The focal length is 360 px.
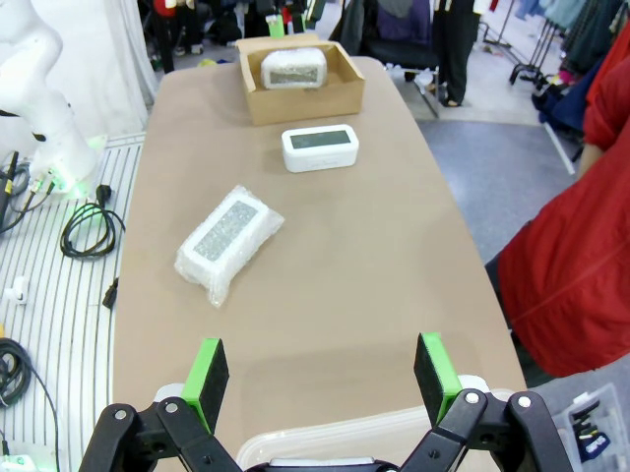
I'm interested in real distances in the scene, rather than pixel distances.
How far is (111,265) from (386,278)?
55.3cm

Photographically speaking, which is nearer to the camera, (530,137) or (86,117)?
(86,117)

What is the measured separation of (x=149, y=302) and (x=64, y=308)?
297 millimetres

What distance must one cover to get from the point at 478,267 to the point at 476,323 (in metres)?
0.10

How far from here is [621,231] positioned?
39.7cm

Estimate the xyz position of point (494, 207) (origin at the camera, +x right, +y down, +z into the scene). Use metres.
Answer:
(1.021, -0.196, 1.861)

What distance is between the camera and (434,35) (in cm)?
205.0

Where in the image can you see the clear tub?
(335, 433)

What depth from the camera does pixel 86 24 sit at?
1234 mm

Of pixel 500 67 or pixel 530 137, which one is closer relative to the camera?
pixel 530 137

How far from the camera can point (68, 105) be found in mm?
674

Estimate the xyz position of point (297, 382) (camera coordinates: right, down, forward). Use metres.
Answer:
(-0.023, 0.184, 0.448)

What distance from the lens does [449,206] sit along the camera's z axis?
62.6 centimetres

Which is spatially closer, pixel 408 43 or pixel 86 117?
pixel 86 117

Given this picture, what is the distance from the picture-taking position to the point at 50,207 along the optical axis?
2.431ft

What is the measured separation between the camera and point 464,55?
2.06 metres

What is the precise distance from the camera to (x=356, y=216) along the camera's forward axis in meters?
0.60

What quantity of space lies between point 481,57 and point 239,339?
3612 millimetres
